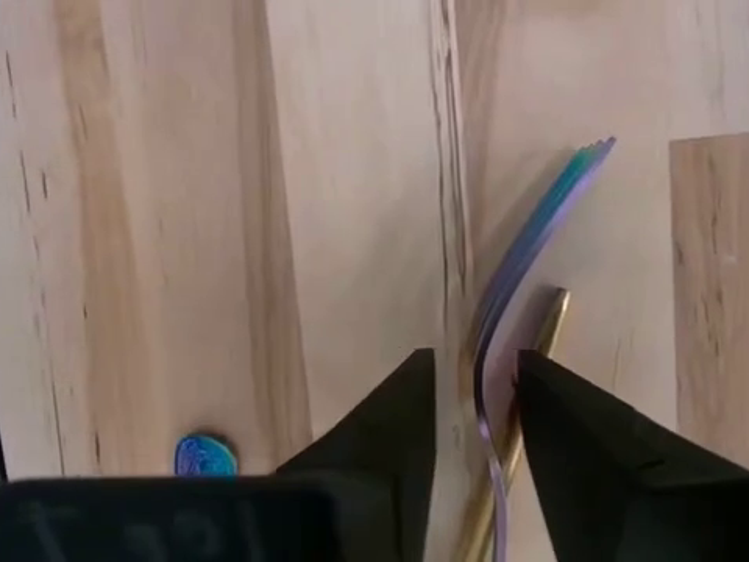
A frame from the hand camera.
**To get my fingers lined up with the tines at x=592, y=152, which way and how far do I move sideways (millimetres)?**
23mm right.

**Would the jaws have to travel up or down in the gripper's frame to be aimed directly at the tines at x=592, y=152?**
Go up.

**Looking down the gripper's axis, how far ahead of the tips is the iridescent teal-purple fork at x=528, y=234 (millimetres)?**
12mm forward.

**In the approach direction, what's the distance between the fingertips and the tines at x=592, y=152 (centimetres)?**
Something like 1.5cm.

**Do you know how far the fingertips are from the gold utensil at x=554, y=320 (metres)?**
0.019m in a straight line.

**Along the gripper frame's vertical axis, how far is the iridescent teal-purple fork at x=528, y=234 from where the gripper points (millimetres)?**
Move the gripper 26mm up.

